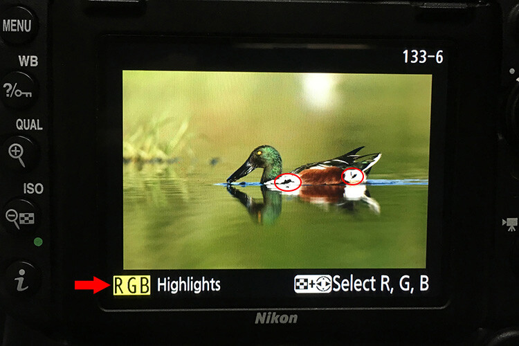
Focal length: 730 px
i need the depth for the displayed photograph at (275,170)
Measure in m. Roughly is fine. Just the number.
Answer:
0.14
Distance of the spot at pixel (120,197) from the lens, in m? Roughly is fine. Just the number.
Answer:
0.14
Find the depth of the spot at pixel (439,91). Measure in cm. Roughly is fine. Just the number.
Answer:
14
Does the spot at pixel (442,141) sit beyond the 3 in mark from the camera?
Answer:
Yes
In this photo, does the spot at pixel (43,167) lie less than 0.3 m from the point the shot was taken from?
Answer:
Yes
